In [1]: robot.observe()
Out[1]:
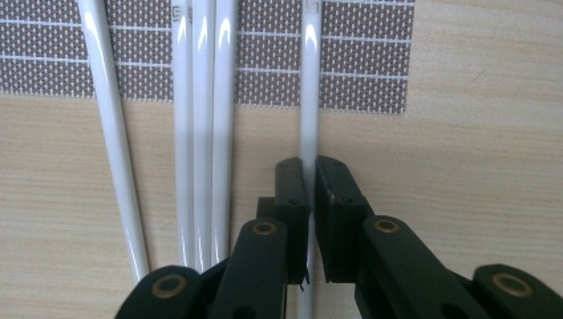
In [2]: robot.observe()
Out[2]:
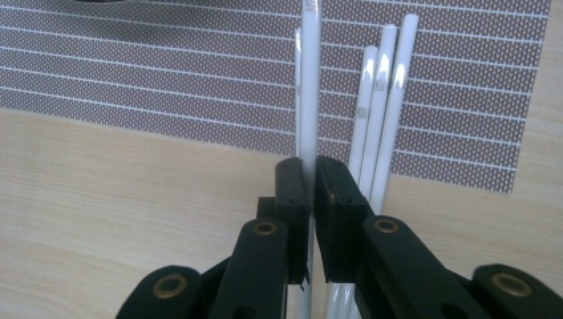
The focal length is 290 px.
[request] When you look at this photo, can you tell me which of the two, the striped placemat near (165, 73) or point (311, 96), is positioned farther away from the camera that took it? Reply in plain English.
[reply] The striped placemat near (165, 73) is further away.
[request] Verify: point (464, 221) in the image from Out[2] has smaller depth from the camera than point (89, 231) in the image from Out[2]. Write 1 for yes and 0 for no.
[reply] 1
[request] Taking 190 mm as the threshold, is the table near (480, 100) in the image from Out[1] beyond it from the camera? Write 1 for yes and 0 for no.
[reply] 0
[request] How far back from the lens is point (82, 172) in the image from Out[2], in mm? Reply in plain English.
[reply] 182 mm, roughly.
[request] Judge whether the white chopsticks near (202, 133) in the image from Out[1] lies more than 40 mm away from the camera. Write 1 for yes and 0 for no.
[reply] 1
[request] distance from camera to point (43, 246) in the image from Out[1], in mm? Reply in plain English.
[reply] Roughly 118 mm from the viewpoint.
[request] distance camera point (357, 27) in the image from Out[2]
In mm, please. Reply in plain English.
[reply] I'd estimate 155 mm.
